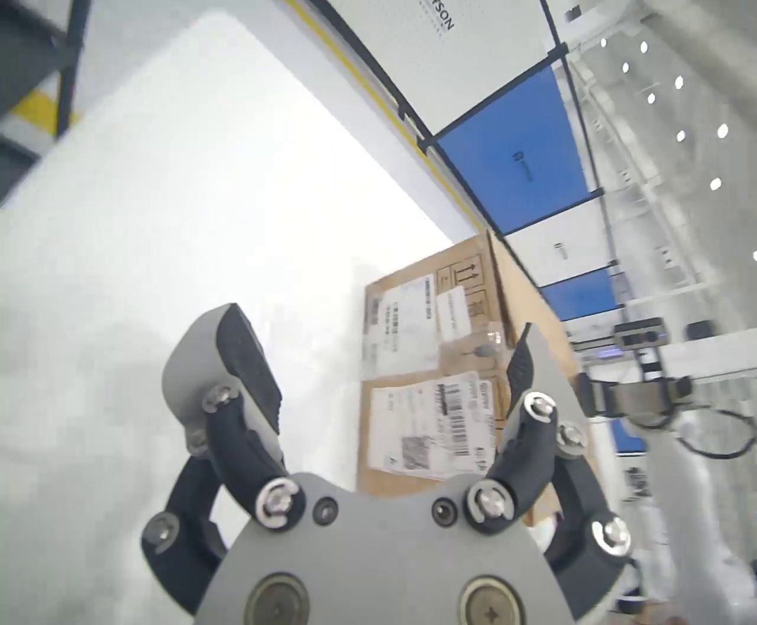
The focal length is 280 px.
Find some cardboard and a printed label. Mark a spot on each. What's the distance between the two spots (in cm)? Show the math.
Cardboard: pixel (500, 298), depth ≈ 23.8 cm
Printed label: pixel (450, 305), depth ≈ 26.0 cm
Difference in the image plane ≈ 3.7 cm
Depth difference = 26.0 - 23.8 = 2.2 cm
Straight-line distance = √(difference in the image plane² + depth difference²) = √(3.7² + 2.2²) = 4.3 cm
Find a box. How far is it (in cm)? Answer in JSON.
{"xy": [474, 276], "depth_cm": 25.2}
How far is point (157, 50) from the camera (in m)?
0.225
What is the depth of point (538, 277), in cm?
384.0
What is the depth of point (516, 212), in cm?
295.8
